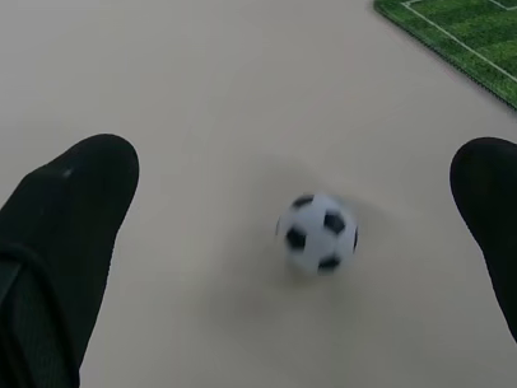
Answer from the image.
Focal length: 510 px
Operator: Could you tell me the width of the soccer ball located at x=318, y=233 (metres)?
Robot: 0.023 m
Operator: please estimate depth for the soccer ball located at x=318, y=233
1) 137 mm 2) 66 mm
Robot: 1) 137 mm
